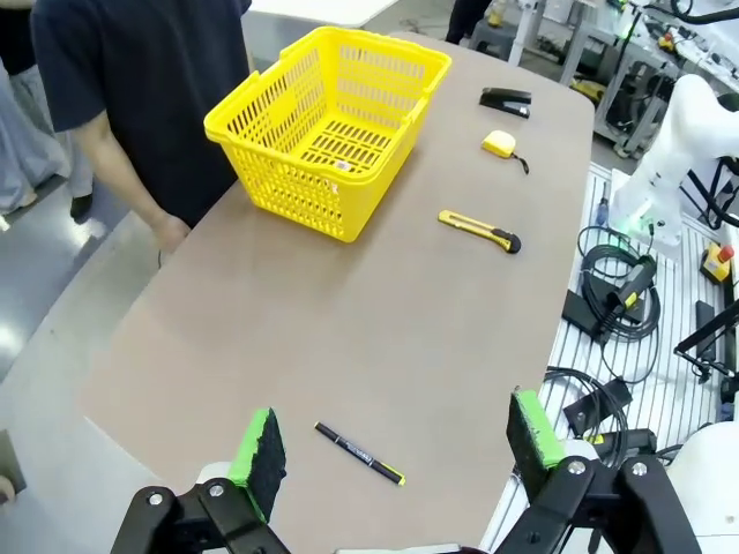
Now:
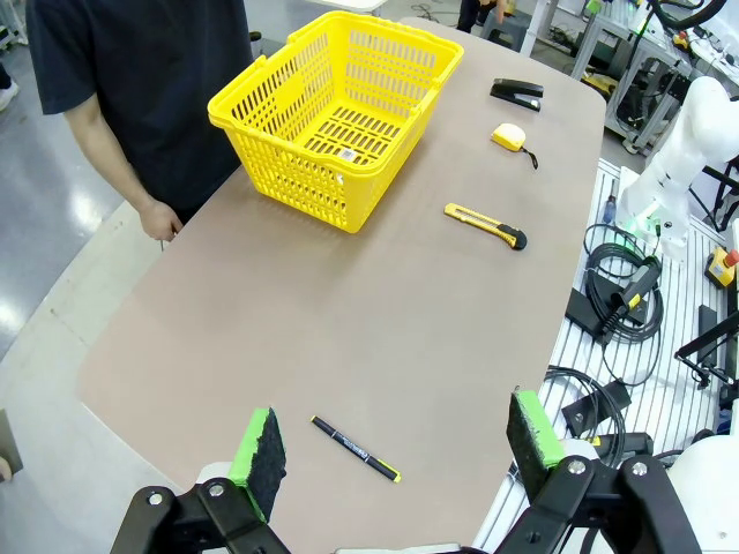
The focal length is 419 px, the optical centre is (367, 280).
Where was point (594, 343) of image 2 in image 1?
[592, 343]
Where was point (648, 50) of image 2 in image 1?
[634, 54]
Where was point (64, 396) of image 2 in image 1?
[66, 416]
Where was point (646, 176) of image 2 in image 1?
[636, 176]
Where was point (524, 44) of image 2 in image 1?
[512, 54]
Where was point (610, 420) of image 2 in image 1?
[612, 418]
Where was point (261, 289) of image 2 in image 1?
[261, 299]
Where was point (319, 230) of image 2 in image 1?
[316, 240]
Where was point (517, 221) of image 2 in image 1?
[511, 225]
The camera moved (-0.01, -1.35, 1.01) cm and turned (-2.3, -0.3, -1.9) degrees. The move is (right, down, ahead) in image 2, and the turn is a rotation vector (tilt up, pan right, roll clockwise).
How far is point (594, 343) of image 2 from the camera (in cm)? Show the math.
In image 1: (592, 343)
Lens distortion: too large to triangulate
Depth ≈ 73.2 cm
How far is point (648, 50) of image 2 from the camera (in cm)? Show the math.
In image 1: (634, 54)
Lens distortion: too large to triangulate
Depth ≈ 151.5 cm
